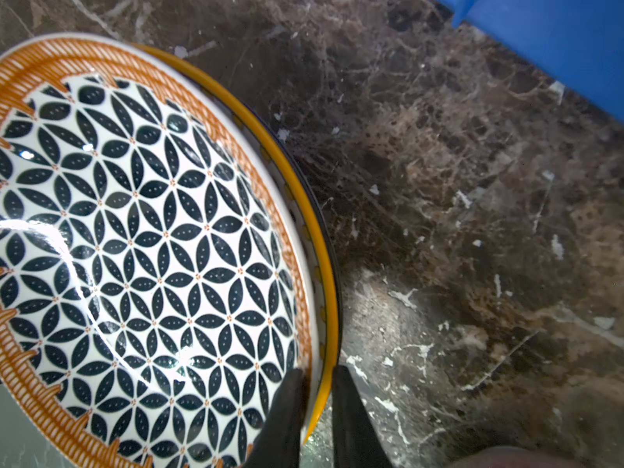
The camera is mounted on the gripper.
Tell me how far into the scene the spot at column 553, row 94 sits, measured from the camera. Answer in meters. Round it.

0.10

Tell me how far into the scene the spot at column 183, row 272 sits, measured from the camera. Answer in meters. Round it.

0.14

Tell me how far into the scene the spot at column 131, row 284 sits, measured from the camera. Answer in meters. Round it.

0.16

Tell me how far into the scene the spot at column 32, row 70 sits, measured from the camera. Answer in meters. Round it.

0.11

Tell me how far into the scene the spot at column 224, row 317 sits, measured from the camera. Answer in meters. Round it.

0.14

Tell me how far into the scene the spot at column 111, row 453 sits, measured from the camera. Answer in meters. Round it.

0.15

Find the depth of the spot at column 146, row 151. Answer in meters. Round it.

0.13

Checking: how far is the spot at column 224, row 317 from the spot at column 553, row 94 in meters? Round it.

0.17

